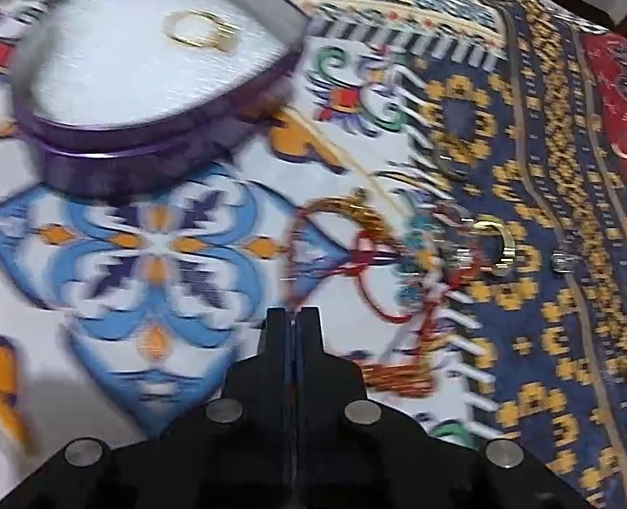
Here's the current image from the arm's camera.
camera-to-spot at (34, 195) minus camera-to-spot at (70, 385)?
(A) 2 cm (B) 4 cm
A
Could you check if the spot at (282, 40) is closer to the camera than 6 cm?
(A) No (B) Yes
A
Is it the spot at (391, 381) or the spot at (1, 339) that's closer to the camera?
(A) the spot at (1, 339) (B) the spot at (391, 381)
A
From where the camera is, is the spot at (470, 97) the more distant one compared to the spot at (544, 423)?
(A) Yes (B) No
A
Estimate the real-world distance between the spot at (34, 195) and the spot at (470, 97).
(A) 30 cm (B) 19 cm
B
Measure how far the spot at (544, 423) and the spot at (391, 381) are from each other.
(A) 3 cm (B) 7 cm
B
Give an estimate of the distance between the spot at (70, 385) and the spot at (282, 40).
(A) 12 cm (B) 109 cm (C) 53 cm (D) 25 cm
A
